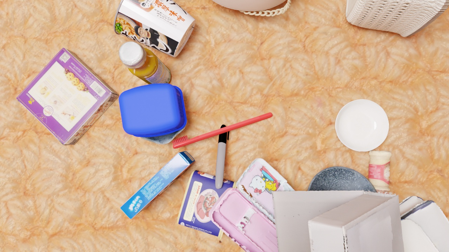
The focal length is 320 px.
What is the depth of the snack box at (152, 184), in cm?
63.0
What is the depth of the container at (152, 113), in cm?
59.5
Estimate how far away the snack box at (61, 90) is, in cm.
67.0
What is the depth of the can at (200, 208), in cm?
64.0
